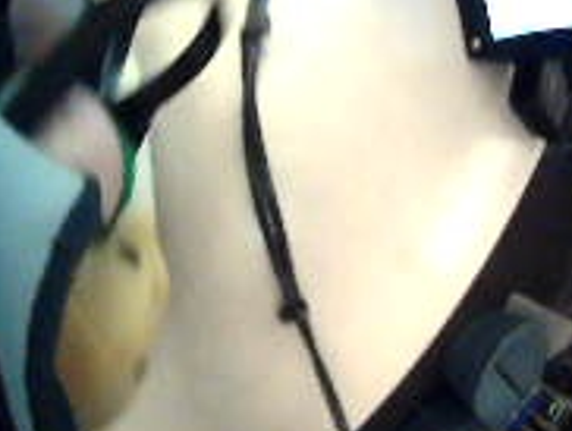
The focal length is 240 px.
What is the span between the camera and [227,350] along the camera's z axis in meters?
0.12

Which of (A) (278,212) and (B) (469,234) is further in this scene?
(B) (469,234)

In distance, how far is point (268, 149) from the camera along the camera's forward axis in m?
0.10

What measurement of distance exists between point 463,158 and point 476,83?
50 millimetres

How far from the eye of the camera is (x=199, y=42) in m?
0.08

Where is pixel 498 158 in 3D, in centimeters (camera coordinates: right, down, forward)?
(13.7, -3.7, 11.4)

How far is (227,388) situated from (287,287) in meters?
0.08

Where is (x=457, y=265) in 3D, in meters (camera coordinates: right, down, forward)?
(0.110, 0.034, 0.128)

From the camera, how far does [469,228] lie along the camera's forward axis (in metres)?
0.12

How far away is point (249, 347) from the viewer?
11.9 centimetres

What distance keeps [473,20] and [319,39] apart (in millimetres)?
91

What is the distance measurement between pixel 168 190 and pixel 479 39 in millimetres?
175

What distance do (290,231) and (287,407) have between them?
129 millimetres

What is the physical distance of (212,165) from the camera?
9.4 centimetres

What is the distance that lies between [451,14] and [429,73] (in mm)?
51

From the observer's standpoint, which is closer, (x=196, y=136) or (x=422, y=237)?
(x=196, y=136)

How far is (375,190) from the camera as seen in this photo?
0.349ft

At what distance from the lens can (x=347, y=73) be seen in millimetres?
92

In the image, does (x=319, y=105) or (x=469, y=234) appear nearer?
(x=319, y=105)

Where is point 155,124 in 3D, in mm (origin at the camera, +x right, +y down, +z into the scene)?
(-55, -36, 89)

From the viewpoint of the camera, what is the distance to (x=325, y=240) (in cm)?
10.8
